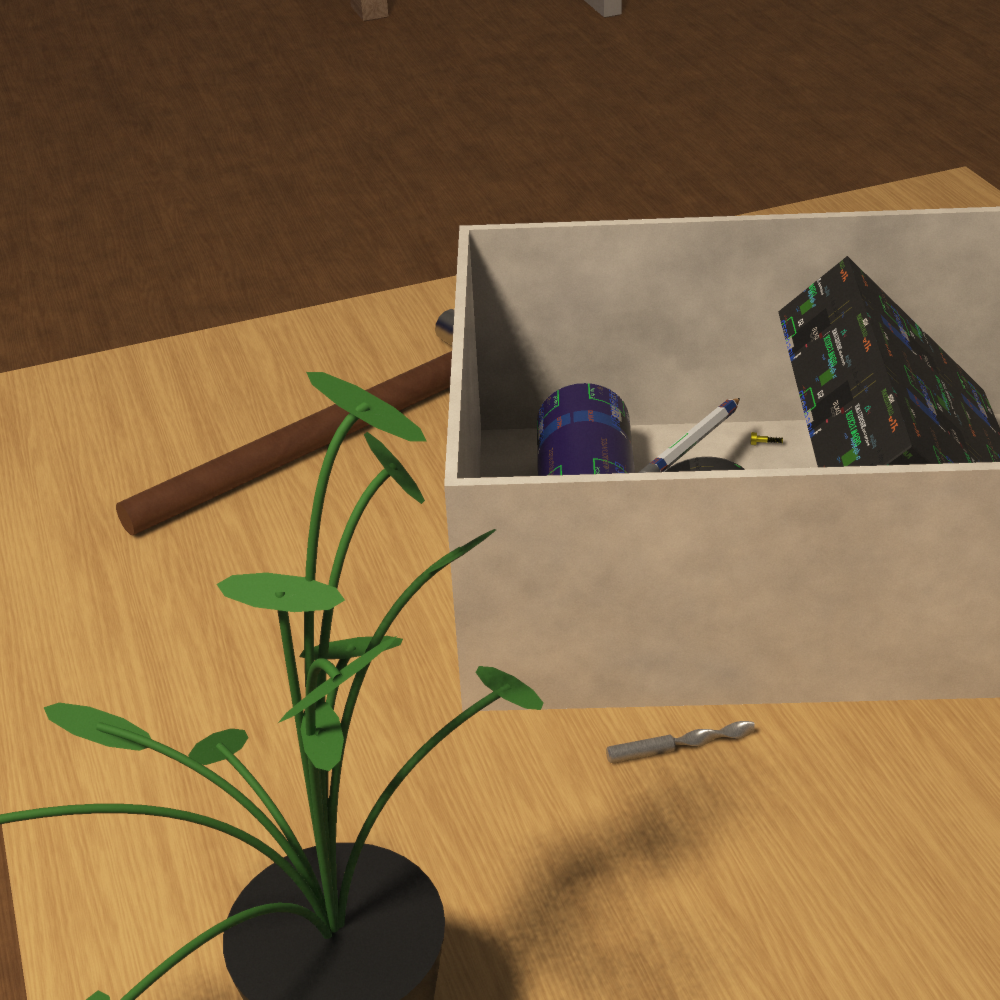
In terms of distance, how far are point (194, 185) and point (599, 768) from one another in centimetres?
245.8

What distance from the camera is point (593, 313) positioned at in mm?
1141

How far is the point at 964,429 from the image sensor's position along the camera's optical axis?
102.2cm

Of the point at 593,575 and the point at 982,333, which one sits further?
the point at 982,333

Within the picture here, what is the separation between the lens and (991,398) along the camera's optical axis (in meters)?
1.182

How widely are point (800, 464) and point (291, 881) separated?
21.41 inches

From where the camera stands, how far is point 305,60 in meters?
3.655

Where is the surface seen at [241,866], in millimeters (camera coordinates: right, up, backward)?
(-142, -201, -882)

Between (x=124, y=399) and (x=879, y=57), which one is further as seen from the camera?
(x=879, y=57)

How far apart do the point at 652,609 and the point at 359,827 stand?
0.677 ft

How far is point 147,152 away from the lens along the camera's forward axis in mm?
3298

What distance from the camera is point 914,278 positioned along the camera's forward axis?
3.680ft

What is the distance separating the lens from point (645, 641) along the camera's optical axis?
935mm

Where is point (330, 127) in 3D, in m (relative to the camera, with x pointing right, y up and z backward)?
(-0.354, 0.779, -3.358)

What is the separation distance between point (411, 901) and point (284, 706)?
26.0cm

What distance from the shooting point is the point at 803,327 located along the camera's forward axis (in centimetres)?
106.7

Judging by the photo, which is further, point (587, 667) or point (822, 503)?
point (587, 667)
